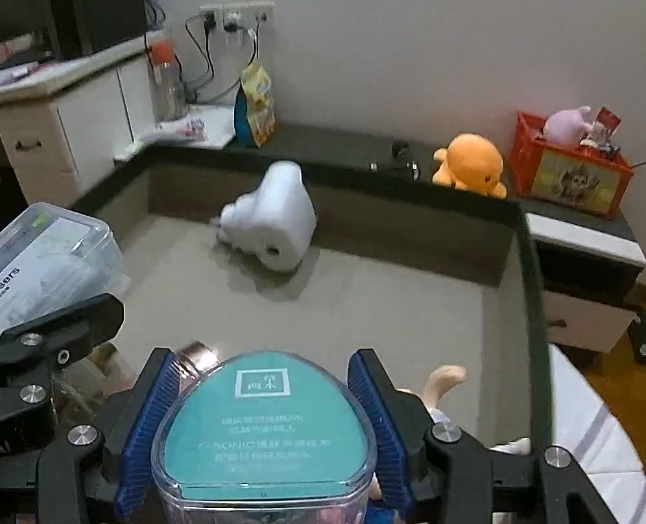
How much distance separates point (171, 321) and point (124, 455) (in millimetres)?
164

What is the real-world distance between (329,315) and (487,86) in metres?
1.030

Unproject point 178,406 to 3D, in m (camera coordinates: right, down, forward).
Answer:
(-0.036, 0.037, 0.093)

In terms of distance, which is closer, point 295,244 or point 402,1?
point 295,244

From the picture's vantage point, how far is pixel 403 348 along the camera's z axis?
0.705 feet

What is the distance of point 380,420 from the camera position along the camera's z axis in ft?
0.285

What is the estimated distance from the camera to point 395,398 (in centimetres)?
9.0

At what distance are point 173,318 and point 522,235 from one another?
21.4 cm

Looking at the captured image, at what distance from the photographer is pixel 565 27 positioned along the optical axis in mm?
800

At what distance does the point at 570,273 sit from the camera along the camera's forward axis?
0.855 metres

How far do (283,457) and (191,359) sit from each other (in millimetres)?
83

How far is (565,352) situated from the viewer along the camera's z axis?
1.034 m

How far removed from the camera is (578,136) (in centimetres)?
84.3

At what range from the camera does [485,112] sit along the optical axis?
1.033 metres

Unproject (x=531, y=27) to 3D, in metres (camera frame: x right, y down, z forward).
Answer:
(0.590, -0.616, 0.835)

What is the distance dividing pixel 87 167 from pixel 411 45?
93.6cm

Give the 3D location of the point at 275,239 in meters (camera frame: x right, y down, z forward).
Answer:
(-0.027, -0.013, 0.232)

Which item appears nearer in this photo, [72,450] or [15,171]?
[72,450]

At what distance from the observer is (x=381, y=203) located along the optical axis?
25.9 centimetres

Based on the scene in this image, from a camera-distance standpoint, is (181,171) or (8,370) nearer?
(8,370)

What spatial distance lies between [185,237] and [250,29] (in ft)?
3.292

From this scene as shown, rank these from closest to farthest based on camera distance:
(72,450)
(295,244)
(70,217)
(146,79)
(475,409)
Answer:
(72,450) → (70,217) → (475,409) → (295,244) → (146,79)

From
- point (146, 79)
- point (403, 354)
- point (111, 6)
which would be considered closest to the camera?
point (403, 354)
